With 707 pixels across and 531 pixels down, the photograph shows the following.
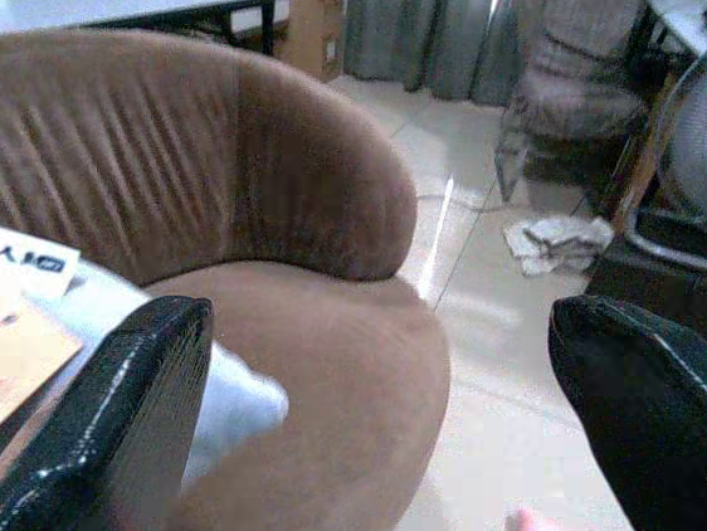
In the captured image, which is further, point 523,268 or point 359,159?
point 523,268

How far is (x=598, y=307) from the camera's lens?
0.090 meters

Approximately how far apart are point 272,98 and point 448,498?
786mm

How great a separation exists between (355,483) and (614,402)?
54.7cm

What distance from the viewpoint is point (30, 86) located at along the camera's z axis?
68.2 centimetres

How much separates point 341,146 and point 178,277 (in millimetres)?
348

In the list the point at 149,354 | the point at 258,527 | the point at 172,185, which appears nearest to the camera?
the point at 149,354

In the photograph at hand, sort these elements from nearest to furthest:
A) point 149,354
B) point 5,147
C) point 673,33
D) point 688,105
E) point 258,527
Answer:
point 149,354, point 258,527, point 5,147, point 688,105, point 673,33

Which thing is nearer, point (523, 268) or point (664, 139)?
point (664, 139)

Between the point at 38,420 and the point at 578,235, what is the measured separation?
1.664m

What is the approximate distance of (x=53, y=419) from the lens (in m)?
0.060

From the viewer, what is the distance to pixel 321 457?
1.916 ft

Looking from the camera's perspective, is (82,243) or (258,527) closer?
(258,527)

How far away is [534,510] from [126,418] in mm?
1061

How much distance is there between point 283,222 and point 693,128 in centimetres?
83.8

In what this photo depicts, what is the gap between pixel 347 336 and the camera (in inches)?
29.21

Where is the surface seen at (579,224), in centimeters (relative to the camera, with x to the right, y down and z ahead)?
(70.1, -12.7, 161.1)

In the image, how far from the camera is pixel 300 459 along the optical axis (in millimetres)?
576

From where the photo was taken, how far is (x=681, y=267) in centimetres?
110.1

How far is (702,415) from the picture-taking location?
0.218ft

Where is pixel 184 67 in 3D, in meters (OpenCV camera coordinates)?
(-0.269, -0.314, 0.805)

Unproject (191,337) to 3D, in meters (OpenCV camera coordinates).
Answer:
(-0.029, 0.013, 0.089)

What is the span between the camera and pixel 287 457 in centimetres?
57.3
